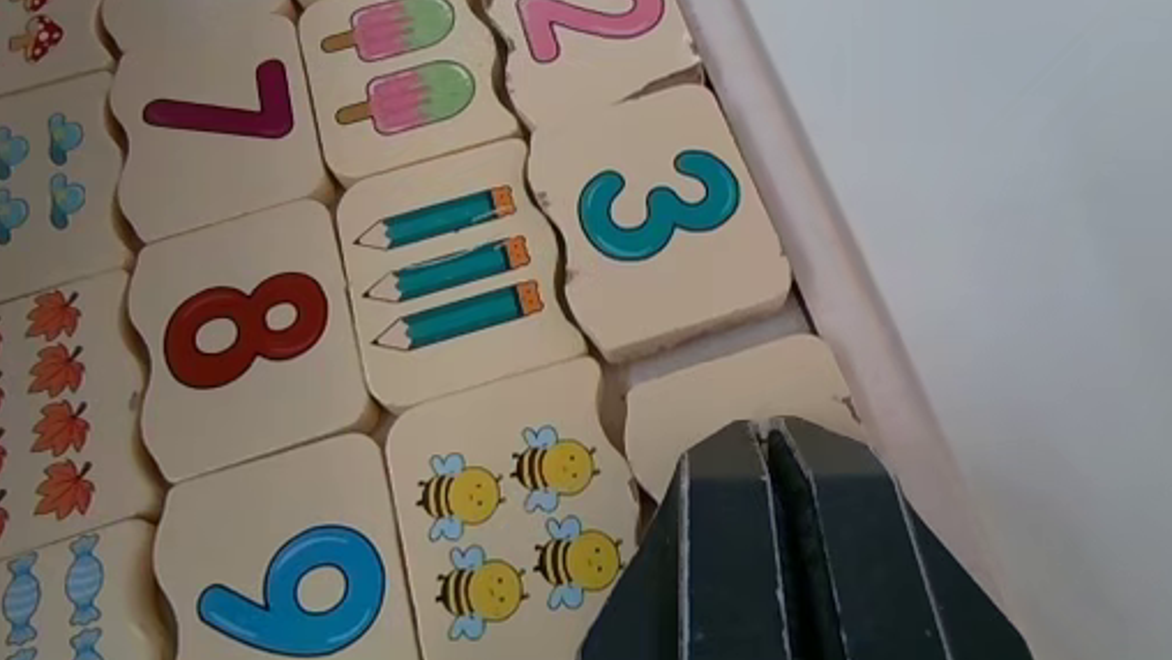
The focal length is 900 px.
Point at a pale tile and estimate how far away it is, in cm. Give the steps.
Pixel: (732, 388)
Opposite edges: (627, 439), (840, 378)
Apparent span = √((840 − 627)² + (439 − 378)²) = 222 px
Real span ≈ 2.7 cm
Depth = focal length × real span / apparent span = 900 × 2.7 / 222 = 10.9 cm
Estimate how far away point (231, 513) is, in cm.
10.6
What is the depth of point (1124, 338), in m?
0.112
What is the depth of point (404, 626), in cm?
10.0
